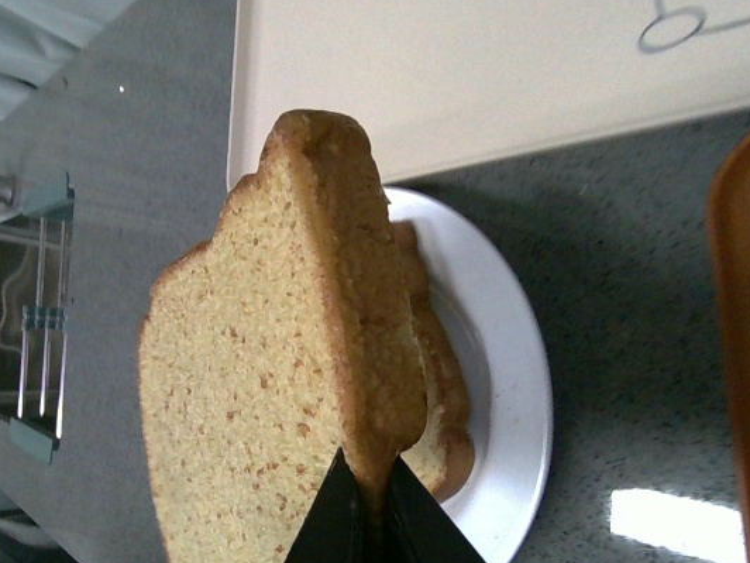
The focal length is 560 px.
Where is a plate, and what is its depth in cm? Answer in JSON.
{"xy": [478, 298], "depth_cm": 24.1}
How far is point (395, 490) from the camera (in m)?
0.084
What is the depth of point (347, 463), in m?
0.089
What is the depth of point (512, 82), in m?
0.260
